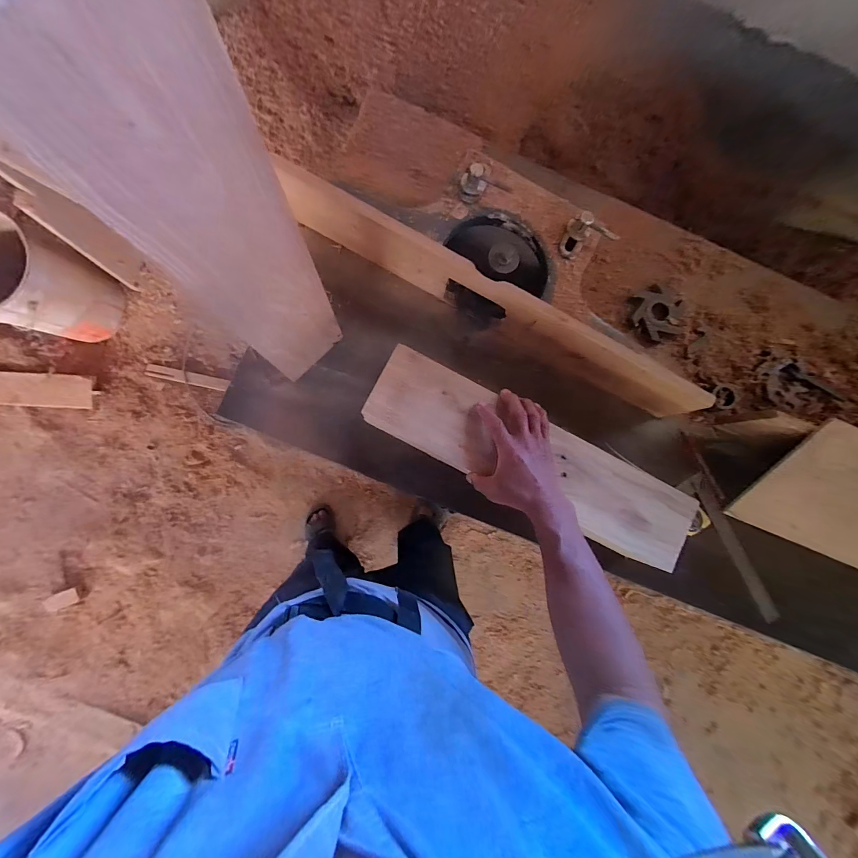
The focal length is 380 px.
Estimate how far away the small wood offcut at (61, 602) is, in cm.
127.8
